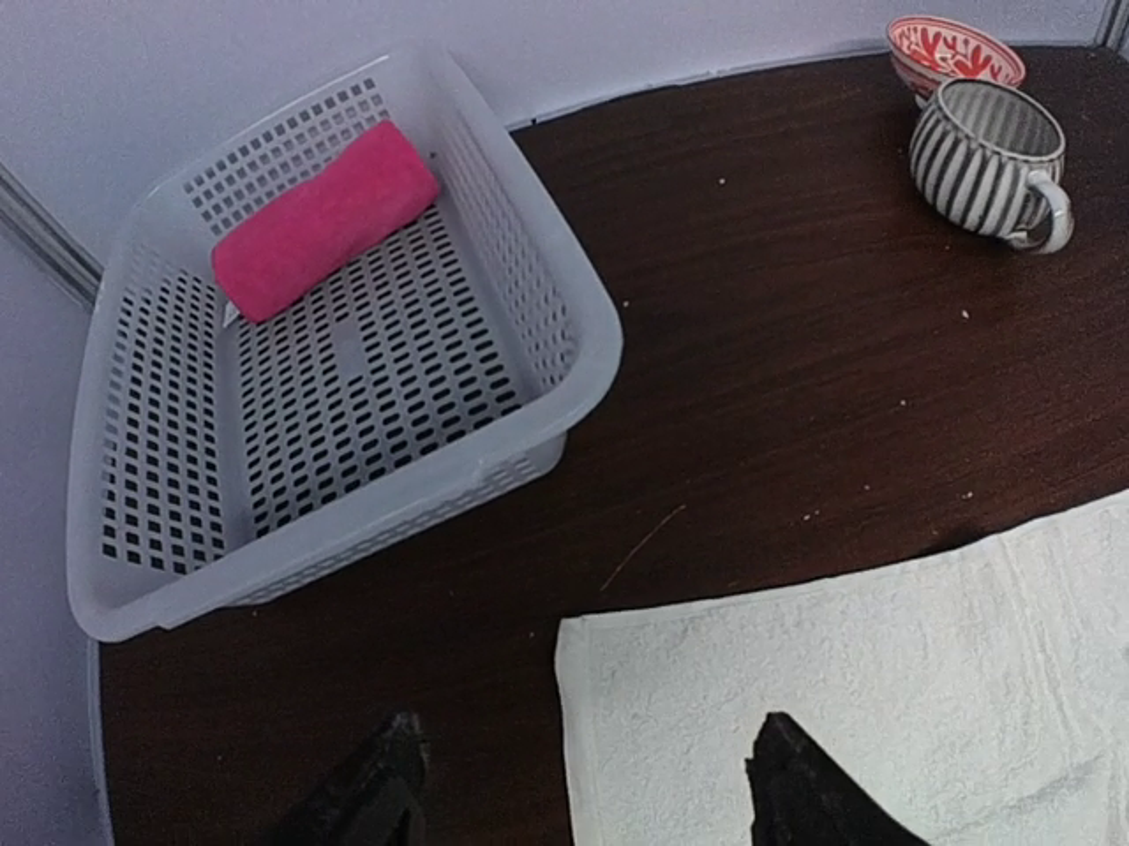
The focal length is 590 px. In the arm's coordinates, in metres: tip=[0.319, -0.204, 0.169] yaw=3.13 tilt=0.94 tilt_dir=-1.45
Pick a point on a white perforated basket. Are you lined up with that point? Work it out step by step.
White perforated basket: at (249, 459)
Going straight down, the gripper lands at: (646, 744)
Offset right in the picture ~ -0.235 m
Offset up in the picture ~ 0.148 m
Picture right, in the arm's axes = (cos(yaw), sin(yaw)) = (cos(3.13), sin(3.13)) = (-1.000, 0.012)
Picture up, in the arm's axes = (-sin(yaw), cos(yaw)) = (-0.012, -1.000)
Move = offset right * picture right + offset up * picture up = -0.235 * (-1.000, 0.012) + 0.148 * (-0.012, -1.000) = (0.233, -0.151) m
New position = tip + move = (0.319, -0.204) + (0.233, -0.151) = (0.552, -0.355) m
Length of the move = sqrt(0.233**2 + (-0.151)**2) = 0.278 m
Lined up (within 0.02 m)? 0.278 >= 0.02, so no
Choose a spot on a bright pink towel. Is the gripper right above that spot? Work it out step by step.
Bright pink towel: at (378, 185)
Going straight down, the gripper lands at: (646, 744)
Offset right in the picture ~ -0.151 m
Offset up in the picture ~ 0.307 m
Picture right, in the arm's axes = (cos(yaw), sin(yaw)) = (cos(3.13), sin(3.13)) = (-1.000, 0.012)
Picture up, in the arm's axes = (-sin(yaw), cos(yaw)) = (-0.012, -1.000)
Move = offset right * picture right + offset up * picture up = -0.151 * (-1.000, 0.012) + 0.307 * (-0.012, -1.000) = (0.147, -0.309) m
New position = tip + move = (0.319, -0.204) + (0.147, -0.309) = (0.466, -0.513) m
Length of the move = sqrt(0.147**2 + (-0.309)**2) = 0.342 m
Lined up (within 0.02 m)? 0.342 >= 0.02, so no
